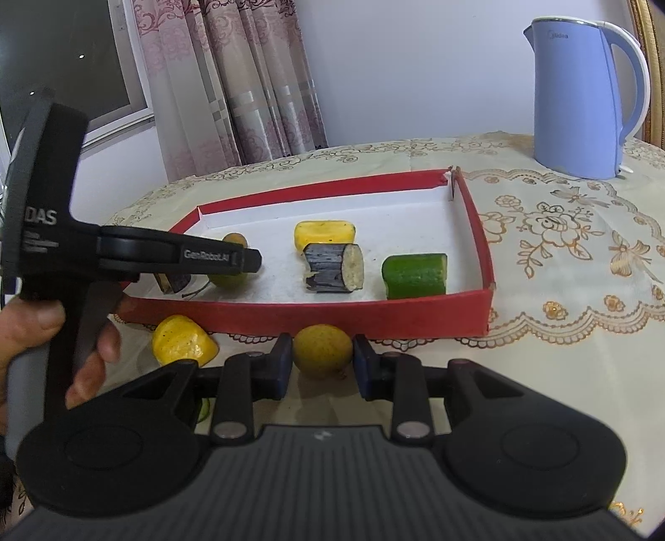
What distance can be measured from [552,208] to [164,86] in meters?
1.016

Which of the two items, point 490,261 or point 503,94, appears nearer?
point 490,261

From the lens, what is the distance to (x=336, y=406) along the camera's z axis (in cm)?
15.0

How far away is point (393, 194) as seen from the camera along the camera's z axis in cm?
31.4

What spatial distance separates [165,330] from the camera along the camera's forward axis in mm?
188

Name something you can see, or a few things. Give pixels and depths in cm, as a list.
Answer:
- yellow-brown round fruit (323, 351): 12.5 cm
- embroidered tablecloth (574, 267): 18.7 cm

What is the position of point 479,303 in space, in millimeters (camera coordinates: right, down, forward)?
(75, 17, 146)

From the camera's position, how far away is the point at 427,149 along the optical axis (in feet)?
1.601

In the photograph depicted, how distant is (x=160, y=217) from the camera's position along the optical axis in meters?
0.500

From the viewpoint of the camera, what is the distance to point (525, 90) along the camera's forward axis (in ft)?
2.401

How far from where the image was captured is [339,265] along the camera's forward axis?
0.204 metres

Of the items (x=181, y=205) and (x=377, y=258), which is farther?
(x=181, y=205)

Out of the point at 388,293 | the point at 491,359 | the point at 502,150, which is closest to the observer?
the point at 491,359

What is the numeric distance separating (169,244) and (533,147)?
1.826 ft

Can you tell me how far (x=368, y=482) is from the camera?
44 mm

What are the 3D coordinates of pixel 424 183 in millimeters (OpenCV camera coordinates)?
(94, -88, 301)

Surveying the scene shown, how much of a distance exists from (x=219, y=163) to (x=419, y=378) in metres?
0.958
